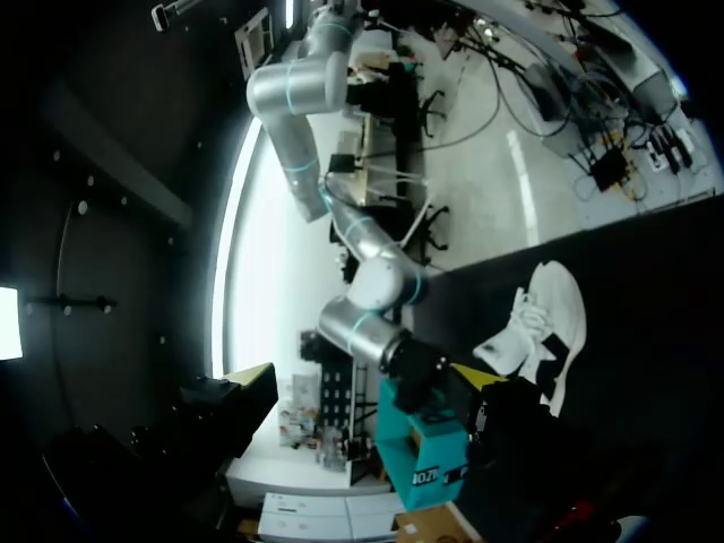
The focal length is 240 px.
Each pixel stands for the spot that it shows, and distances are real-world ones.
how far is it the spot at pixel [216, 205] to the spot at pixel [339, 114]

Just about 2581 millimetres.

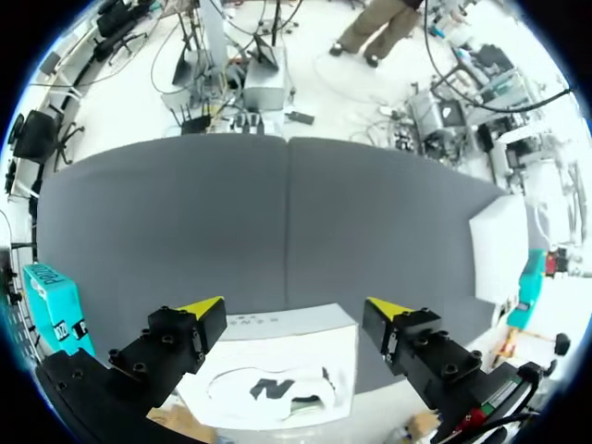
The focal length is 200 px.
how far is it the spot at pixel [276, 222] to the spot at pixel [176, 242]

Just about 217 millimetres.

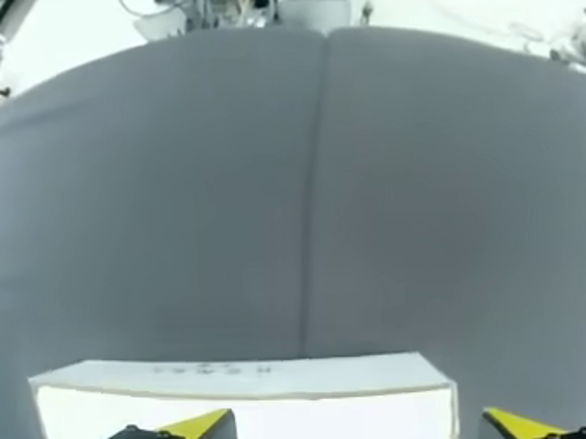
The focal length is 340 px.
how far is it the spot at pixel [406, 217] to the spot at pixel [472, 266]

Just about 79 millimetres.

